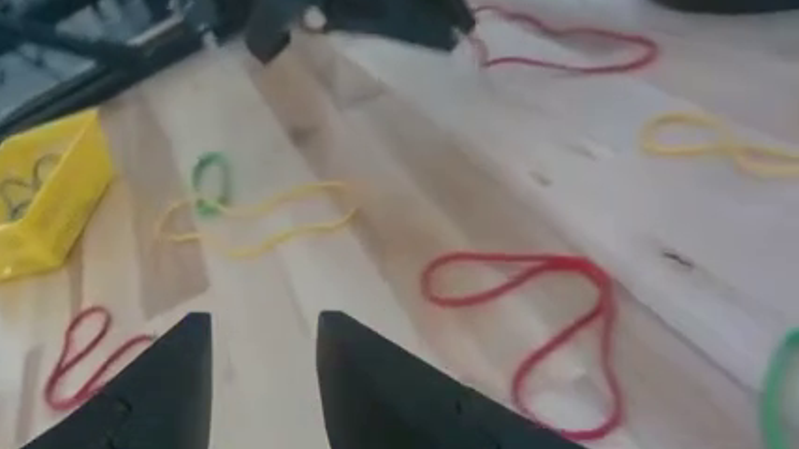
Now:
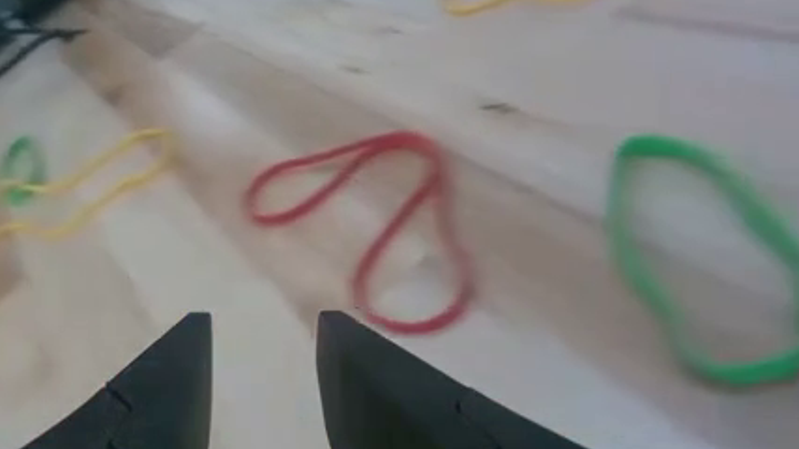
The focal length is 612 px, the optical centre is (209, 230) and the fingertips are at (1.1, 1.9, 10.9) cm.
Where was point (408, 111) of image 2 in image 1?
[589, 237]
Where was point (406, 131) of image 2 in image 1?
[584, 257]
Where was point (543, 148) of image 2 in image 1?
[714, 311]
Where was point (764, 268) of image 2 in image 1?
out of view
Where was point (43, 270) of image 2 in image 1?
[227, 285]
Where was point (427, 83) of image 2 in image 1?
[612, 215]
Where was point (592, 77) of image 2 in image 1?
[777, 258]
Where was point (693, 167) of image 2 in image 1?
out of view
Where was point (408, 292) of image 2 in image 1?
[562, 402]
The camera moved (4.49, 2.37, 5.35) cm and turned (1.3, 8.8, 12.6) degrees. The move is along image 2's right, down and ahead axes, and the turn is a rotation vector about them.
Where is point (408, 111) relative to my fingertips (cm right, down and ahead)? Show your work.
In image 1: (589, 237)
Lens distortion: small
Corrected for the turn = (589, 237) rotated by (-1.3, -8.8, -12.6) degrees = (464, 183)
Parallax in y = 183 - 111 = 72 px
Pixels from centre = 183 - 230 = -47 px
Depth = (focal length * move down - pixels from centre * move ahead) / parallax = (612 * 2.37 - (-47) * 5.35) / 72 = (1450.44 - (-251.45)) / 72 = 1701.89 / 72 = 23.6 cm
Right of the camera = (x - centre x) * depth / focal length = (408 - 209) * 23.6 / 612 = 7.7 cm
Down from the camera = (y - centre y) * depth / focal length = (111 - 230) * 23.6 / 612 = -4.6 cm
From the fingertips = (right, down, depth) - fingertips = (7.7, -4.6, 23.6) - (1.1, 1.9, 10.9) = (6.6, -6.5, 12.7) cm
Between the fingers? no
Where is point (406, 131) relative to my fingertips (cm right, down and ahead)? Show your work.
In image 1: (584, 257)
Lens distortion: small
Corrected for the turn = (584, 257) rotated by (-1.3, -8.8, -12.6) degrees = (464, 202)
Parallax in y = 202 - 131 = 71 px
Pixels from centre = 202 - 230 = -28 px
Depth = (focal length * move down - pixels from centre * move ahead) / parallax = (612 * 2.37 - (-28) * 5.35) / 71 = (1450.44 - (-149.8)) / 71 = 1600.24 / 71 = 22.5 cm
Right of the camera = (x - centre x) * depth / focal length = (406 - 209) * 22.5 / 612 = 7.2 cm
Down from the camera = (y - centre y) * depth / focal length = (131 - 230) * 22.5 / 612 = -3.6 cm
From the fingertips = (right, down, depth) - fingertips = (7.2, -3.6, 22.5) - (1.1, 1.9, 10.9) = (6.1, -5.5, 11.6) cm
Between the fingers? no
